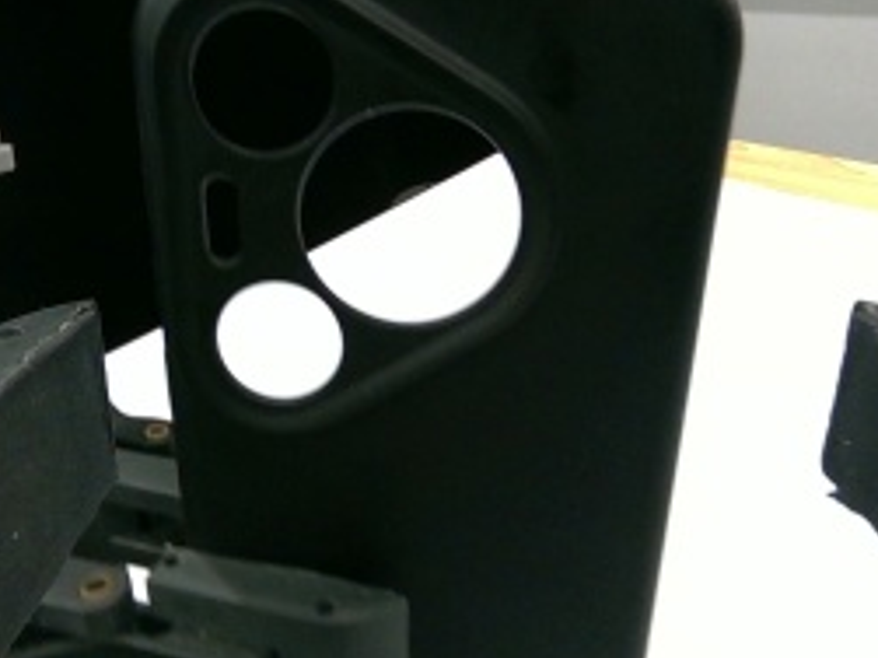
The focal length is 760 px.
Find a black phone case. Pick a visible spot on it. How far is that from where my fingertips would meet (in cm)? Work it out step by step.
Where the fingertips would meet: pixel (455, 338), depth: about 11.2 cm
Black phone case: pixel (456, 481), depth: about 9.8 cm
Ahead = object depth - fingertip depth = 9.8 - 11.2 = -1.4 cm
Right of the fingertips: about -0.1 cm
Down from the fingertips: about 1.7 cm
Straight-line distance = sqrt(ahead^2 + right^2 + down^2) = sqrt((-1.4)^2 + (-0.1)^2 + 1.7^2) = 2.2 cm
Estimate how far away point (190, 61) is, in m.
0.082
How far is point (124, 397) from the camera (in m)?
0.398
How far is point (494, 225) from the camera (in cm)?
48.7
